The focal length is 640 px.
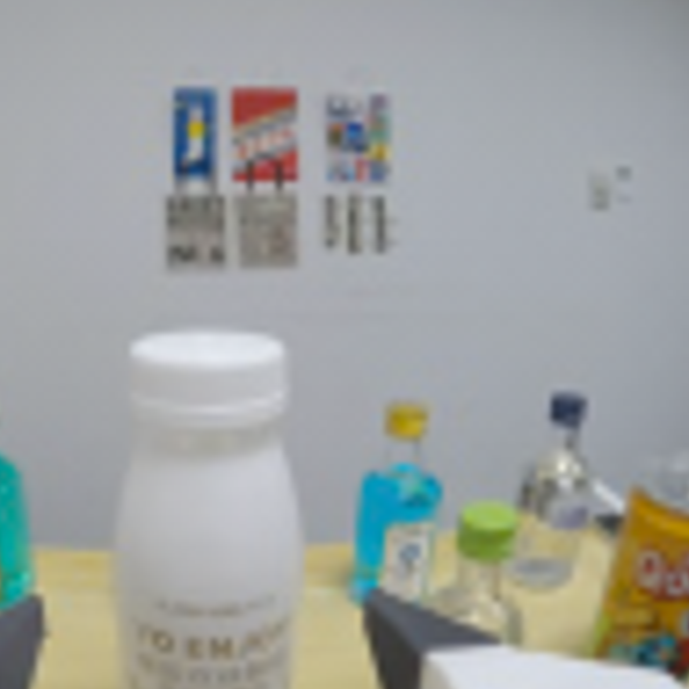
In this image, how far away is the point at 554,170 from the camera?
2160 millimetres

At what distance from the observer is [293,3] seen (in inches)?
72.34

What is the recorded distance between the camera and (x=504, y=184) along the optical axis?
211.8 cm

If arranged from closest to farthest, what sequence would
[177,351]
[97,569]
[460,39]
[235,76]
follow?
[177,351]
[97,569]
[235,76]
[460,39]

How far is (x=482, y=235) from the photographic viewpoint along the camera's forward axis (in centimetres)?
213.0

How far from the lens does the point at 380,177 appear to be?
2.01m

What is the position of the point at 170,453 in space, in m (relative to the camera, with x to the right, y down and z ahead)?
(-0.040, 0.026, 0.143)

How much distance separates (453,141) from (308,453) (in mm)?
1153

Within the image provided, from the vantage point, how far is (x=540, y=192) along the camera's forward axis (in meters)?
2.16

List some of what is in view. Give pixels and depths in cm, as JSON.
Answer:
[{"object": "yellow printed can", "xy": [678, 562], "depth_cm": 18.3}, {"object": "white bottle", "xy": [206, 562], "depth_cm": 14.2}]

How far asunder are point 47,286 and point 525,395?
5.607 ft

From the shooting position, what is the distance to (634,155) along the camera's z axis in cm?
224.3

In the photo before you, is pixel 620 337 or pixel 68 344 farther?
pixel 620 337

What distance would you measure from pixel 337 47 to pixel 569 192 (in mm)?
981

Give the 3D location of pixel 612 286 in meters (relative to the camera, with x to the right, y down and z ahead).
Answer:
(1.061, -0.202, 2.308)

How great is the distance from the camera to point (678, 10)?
7.271ft

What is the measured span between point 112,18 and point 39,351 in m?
1.11

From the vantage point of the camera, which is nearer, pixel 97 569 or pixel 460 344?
pixel 97 569
